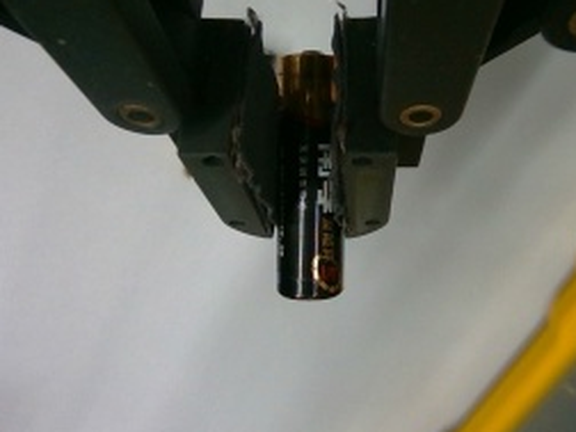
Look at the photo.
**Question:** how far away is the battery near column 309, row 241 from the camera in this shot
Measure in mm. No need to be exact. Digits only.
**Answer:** 92

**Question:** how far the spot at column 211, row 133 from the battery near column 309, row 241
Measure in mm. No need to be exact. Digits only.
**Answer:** 30

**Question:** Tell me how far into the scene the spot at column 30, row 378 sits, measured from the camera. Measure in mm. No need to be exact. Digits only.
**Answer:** 273

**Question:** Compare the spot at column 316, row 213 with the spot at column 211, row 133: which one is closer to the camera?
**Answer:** spot at column 211, row 133

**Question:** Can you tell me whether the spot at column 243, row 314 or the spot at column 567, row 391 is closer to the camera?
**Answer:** spot at column 567, row 391

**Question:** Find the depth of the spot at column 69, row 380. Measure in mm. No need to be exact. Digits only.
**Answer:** 270

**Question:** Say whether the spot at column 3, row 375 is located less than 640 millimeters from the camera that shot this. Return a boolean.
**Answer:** True

